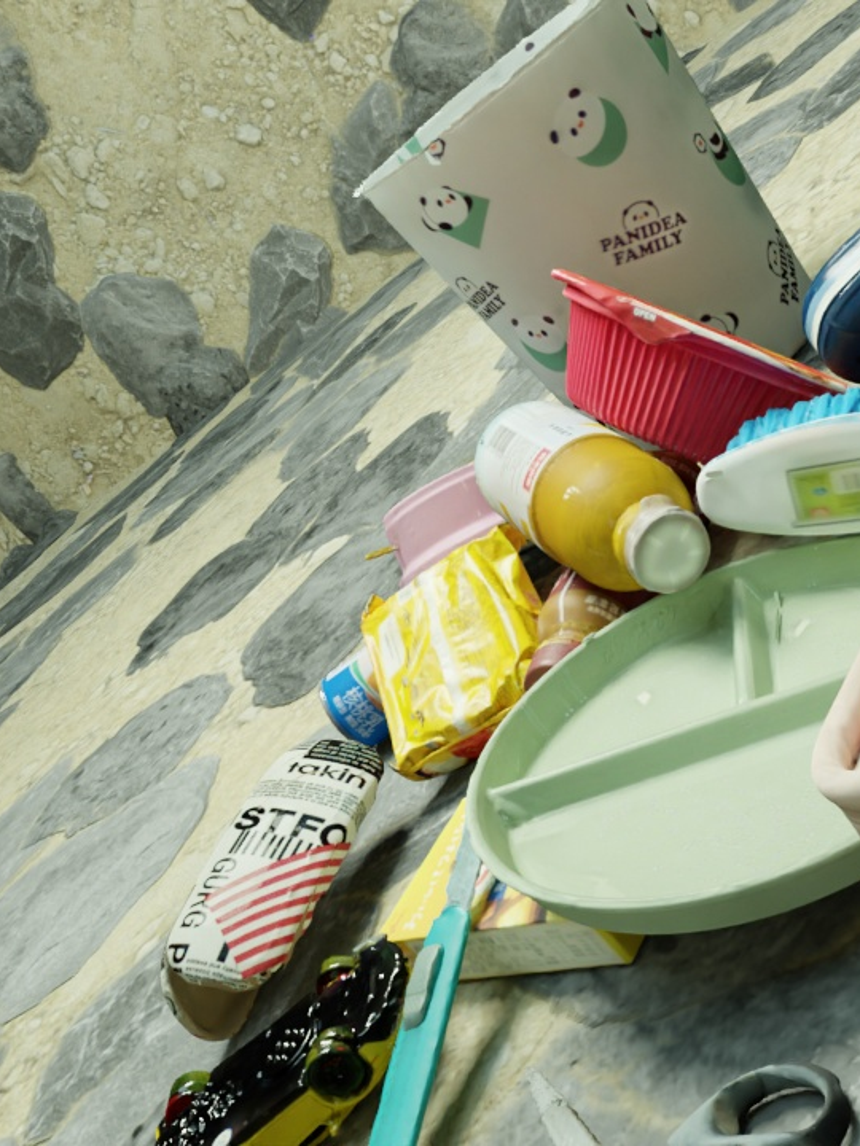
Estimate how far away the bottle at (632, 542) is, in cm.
76.3
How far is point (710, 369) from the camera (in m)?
0.744
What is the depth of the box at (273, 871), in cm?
74.2
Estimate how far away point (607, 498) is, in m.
0.669
